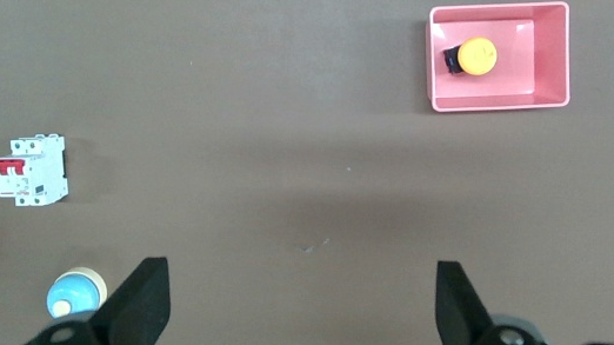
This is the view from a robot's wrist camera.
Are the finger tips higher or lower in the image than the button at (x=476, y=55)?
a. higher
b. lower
b
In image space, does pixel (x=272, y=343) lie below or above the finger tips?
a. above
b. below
b
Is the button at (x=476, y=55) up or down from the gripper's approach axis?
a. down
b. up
b
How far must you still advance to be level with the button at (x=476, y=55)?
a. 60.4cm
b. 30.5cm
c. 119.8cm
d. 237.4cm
b
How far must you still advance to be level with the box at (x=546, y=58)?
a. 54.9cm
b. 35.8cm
b
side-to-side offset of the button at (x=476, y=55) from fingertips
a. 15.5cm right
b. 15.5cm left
a
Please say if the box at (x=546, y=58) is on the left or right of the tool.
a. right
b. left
a
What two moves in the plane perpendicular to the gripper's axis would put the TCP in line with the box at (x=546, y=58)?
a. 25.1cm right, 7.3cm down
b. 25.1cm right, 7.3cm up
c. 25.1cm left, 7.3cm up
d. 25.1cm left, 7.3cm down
b
